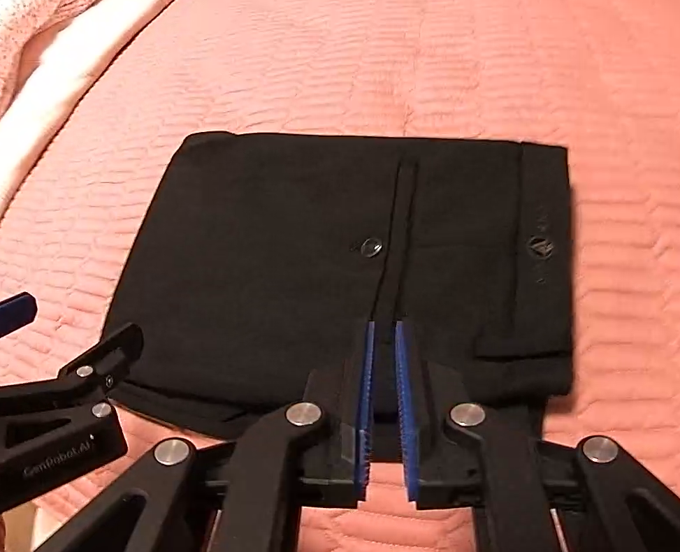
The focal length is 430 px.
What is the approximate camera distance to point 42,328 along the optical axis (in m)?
0.413

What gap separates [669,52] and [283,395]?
1.755 ft

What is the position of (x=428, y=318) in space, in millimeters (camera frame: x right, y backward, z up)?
(56, -269, -27)

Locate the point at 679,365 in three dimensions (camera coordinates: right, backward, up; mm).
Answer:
(215, -210, -67)

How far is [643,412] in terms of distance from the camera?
0.207 metres

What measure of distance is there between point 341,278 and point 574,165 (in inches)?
8.31

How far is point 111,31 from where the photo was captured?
806 mm

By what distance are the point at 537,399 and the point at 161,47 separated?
0.864m

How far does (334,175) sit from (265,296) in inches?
4.99

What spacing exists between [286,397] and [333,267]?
0.340 ft

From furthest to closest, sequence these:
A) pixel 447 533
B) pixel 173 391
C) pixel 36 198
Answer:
pixel 36 198, pixel 173 391, pixel 447 533

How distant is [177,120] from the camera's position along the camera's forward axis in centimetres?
54.1

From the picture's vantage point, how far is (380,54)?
1.549 ft

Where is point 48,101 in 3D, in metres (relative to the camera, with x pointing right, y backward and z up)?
(-0.634, -0.700, 0.335)

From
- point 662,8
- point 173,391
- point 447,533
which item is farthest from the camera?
point 662,8

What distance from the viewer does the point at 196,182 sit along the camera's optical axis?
0.427 meters

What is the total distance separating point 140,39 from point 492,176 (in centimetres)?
87.5

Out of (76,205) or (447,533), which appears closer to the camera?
(447,533)

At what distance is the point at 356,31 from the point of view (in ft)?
1.707

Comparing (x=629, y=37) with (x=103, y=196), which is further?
(x=103, y=196)

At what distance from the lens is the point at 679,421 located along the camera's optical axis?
0.636 ft

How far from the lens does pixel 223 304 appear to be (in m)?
0.331

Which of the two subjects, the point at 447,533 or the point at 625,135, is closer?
the point at 447,533
